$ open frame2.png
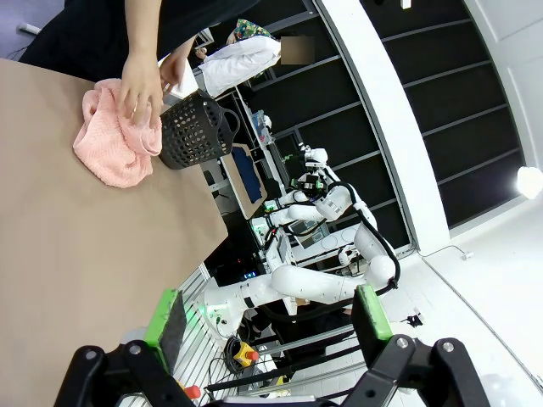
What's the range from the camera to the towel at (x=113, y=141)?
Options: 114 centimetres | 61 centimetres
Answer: 61 centimetres
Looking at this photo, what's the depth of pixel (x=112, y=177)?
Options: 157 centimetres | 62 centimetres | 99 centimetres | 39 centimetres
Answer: 62 centimetres
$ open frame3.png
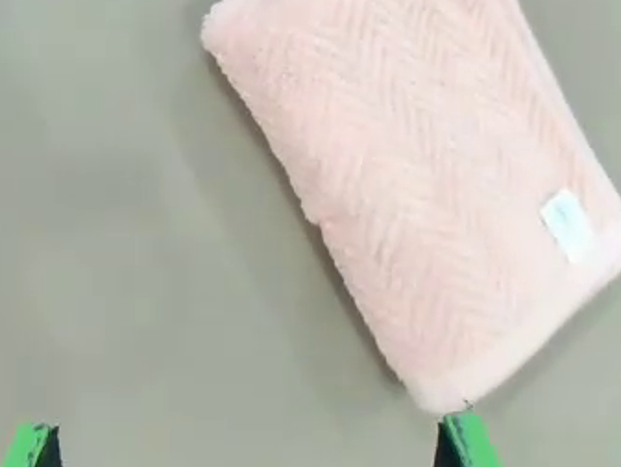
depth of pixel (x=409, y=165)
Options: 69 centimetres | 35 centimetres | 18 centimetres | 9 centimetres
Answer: 35 centimetres
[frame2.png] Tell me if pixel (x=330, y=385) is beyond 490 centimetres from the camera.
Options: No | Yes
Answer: No
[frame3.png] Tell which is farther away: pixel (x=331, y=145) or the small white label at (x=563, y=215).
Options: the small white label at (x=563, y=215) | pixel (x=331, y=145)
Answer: the small white label at (x=563, y=215)
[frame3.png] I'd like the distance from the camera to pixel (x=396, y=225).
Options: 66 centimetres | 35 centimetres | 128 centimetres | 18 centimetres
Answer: 35 centimetres
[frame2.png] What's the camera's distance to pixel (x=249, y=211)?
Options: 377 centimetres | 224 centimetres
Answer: 224 centimetres
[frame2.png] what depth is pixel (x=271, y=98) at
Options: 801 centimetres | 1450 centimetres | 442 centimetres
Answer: 442 centimetres
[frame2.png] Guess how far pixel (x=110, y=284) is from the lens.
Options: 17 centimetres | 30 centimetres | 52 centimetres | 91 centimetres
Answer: 52 centimetres
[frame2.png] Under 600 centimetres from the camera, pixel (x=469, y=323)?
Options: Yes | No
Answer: Yes
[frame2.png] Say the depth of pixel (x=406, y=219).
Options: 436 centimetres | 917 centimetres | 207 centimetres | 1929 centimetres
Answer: 436 centimetres
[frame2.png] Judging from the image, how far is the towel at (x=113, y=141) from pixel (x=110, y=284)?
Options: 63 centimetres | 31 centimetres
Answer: 31 centimetres
